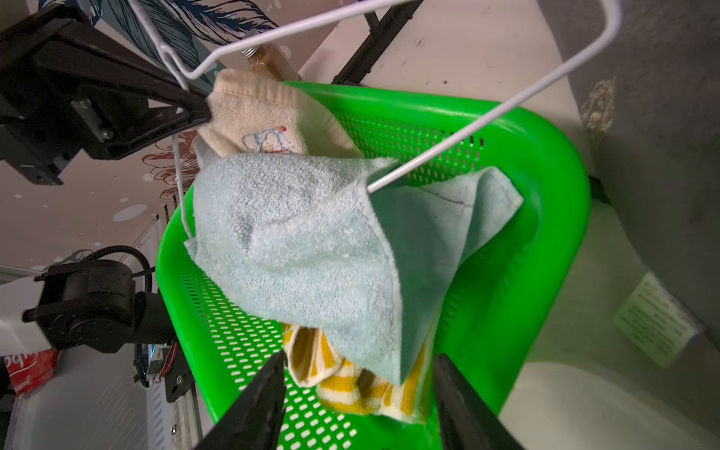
Is it the light blue towel located at [333, 258] or the yellow-striped towel located at [351, 389] that's closer to the gripper fingers?
Answer:
It would be the light blue towel.
Tell me how much farther the gripper must advance to line up with the basket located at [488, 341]. Measure in cm.
Answer:
I'd say 2.3 cm.
Would lining up on the basket mean heading right? Return a boolean.
Answer:
true
